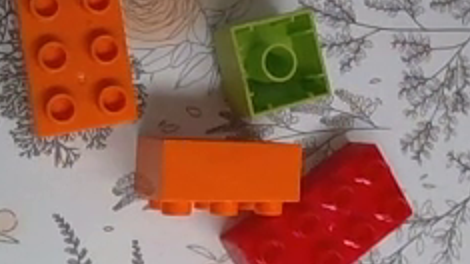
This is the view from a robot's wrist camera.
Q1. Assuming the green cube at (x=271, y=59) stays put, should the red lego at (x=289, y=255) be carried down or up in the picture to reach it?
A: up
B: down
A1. A

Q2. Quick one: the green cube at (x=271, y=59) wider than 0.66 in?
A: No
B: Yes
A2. B

